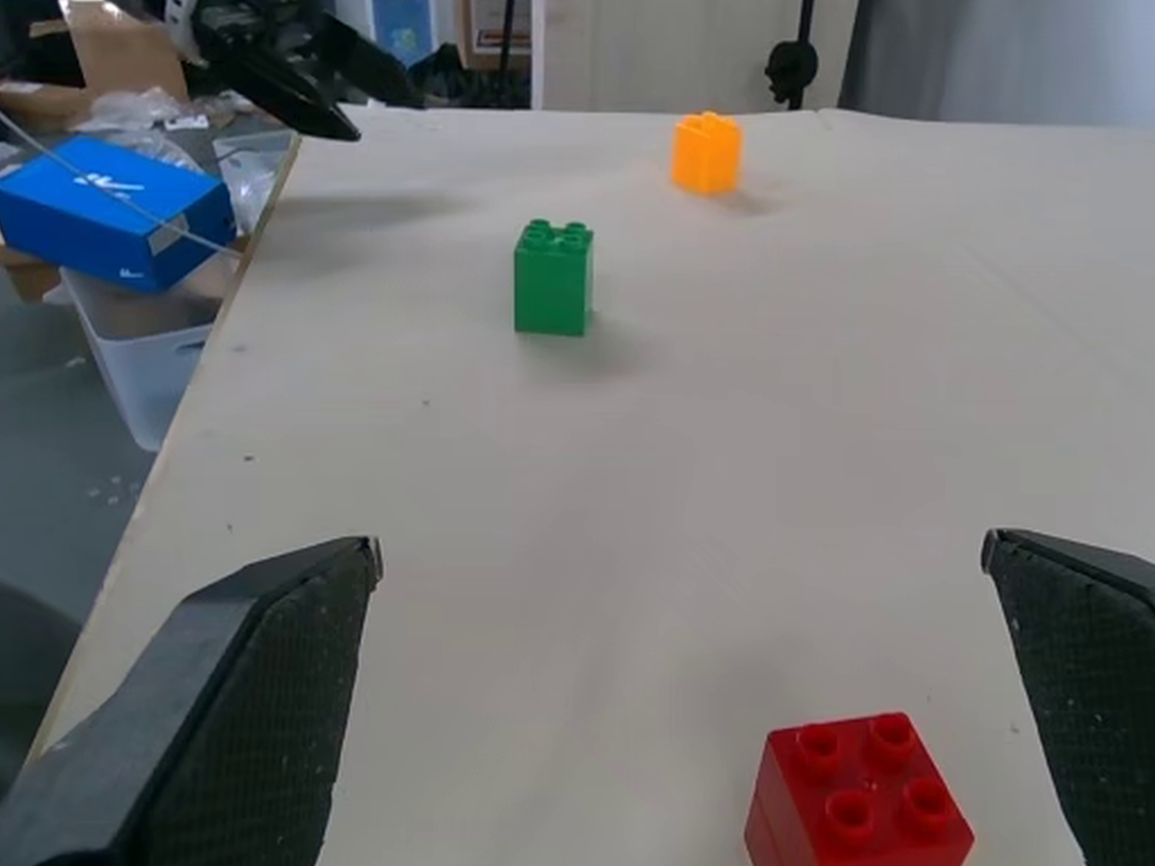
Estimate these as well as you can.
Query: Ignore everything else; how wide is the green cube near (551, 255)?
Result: 0.031 metres
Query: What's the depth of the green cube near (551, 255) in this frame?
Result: 0.370 metres
